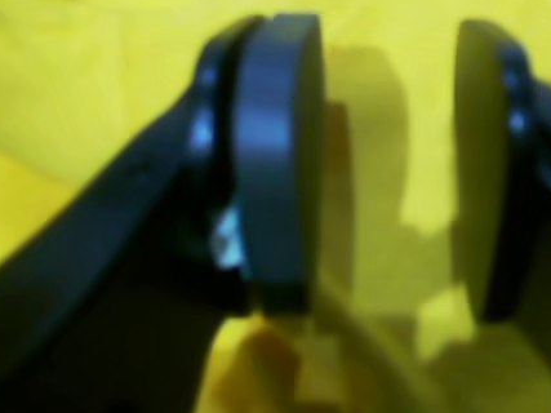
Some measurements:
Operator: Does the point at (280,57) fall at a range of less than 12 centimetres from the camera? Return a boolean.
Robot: true
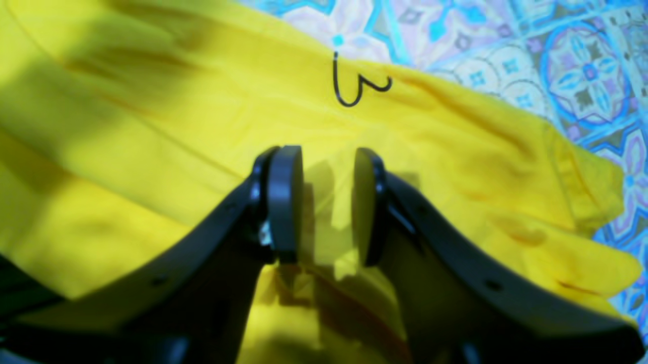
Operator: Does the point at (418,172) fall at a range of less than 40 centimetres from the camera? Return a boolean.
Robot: true
